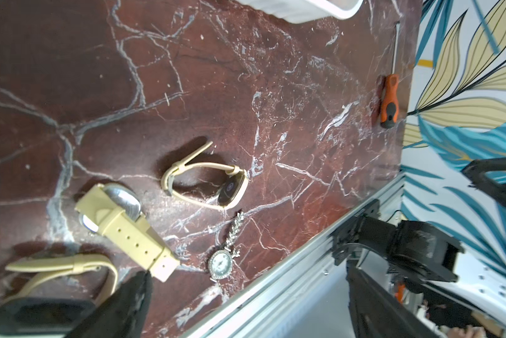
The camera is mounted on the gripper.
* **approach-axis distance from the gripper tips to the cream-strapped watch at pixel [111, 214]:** 1.6 in
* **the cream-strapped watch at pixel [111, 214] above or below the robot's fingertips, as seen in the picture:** above
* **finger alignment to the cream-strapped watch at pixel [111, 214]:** left 3.4 in and up 0.0 in
